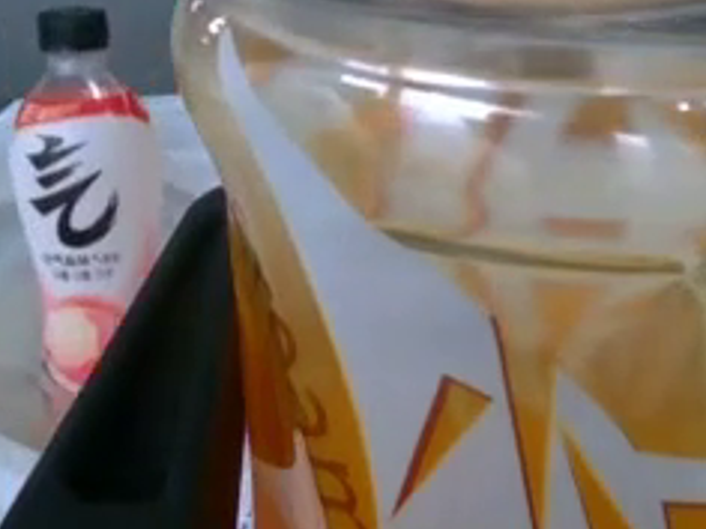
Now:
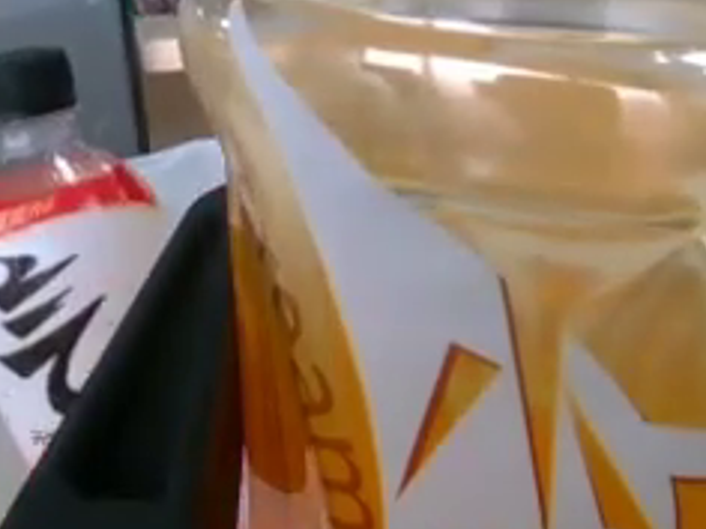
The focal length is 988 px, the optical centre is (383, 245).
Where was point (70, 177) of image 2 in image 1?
[96, 93]
